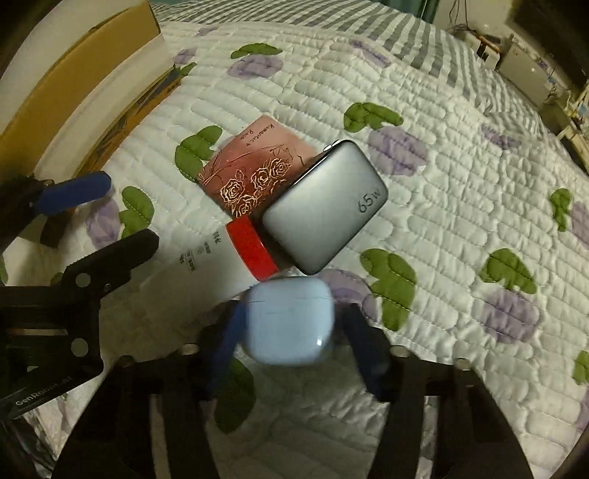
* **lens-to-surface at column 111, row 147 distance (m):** 0.144
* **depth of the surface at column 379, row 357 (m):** 0.071
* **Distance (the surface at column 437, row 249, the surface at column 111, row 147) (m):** 0.274
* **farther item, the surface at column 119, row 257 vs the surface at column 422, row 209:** surface at column 422, row 209
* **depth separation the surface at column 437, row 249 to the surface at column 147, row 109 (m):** 0.033
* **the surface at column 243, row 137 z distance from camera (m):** 0.146
